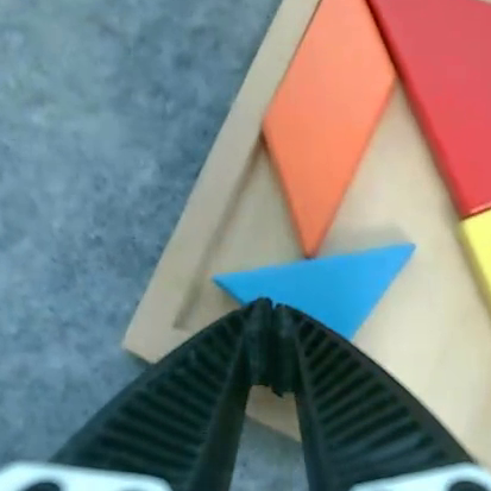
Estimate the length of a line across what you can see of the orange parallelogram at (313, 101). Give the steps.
Physical size ≈ 2.6 cm
Endpoints: (279, 86), (374, 130)
Apparent size = √((374 - 279)² + (130 - 86)²) = 105 px
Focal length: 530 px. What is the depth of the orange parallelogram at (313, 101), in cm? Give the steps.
Distance = focal length × physical size / apparent size = 530 × 2.6 / 105 = 13.1 cm
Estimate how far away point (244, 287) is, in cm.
12.6
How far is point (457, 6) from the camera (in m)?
0.127
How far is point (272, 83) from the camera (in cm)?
13.3
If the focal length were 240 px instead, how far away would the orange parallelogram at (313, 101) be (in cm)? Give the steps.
Distance = focal length × physical size / apparent size = 240 × 2.6 / 105 = 5.9 cm
